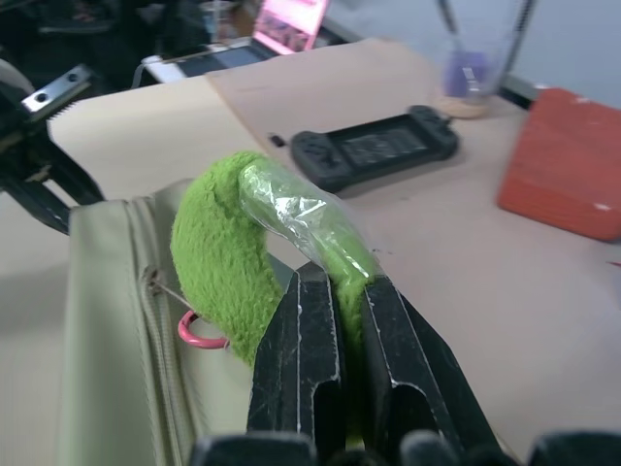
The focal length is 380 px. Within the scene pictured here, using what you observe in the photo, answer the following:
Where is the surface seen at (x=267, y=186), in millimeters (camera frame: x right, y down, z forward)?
(-11, -13, 106)

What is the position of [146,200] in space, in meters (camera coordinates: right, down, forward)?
(-0.085, -0.017, 0.202)

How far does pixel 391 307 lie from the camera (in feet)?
0.229

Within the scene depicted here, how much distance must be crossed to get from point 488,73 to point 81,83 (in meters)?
0.546

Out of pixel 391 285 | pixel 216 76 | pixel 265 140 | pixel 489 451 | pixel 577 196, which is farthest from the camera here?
pixel 216 76

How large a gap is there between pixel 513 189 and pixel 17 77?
45.0 cm

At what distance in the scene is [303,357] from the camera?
0.060m

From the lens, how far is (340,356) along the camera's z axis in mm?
61

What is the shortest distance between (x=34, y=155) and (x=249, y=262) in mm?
195

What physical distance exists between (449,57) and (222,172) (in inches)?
21.01

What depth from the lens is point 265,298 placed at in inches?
4.16

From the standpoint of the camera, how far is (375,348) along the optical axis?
64 millimetres

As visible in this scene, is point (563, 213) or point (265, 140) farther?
point (265, 140)

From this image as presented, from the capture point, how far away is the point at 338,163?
44.4cm

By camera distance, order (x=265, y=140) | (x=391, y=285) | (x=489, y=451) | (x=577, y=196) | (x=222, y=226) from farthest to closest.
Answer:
(x=265, y=140), (x=577, y=196), (x=222, y=226), (x=391, y=285), (x=489, y=451)

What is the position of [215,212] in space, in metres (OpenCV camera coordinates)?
(-0.026, -0.006, 0.111)

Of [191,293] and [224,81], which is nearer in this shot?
[191,293]

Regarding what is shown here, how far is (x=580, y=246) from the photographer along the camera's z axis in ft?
1.311

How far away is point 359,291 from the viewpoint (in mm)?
77

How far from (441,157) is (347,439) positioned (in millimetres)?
465

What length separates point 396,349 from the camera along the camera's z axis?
0.204 feet

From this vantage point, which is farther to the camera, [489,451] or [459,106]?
[459,106]

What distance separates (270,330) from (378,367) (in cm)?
2.0
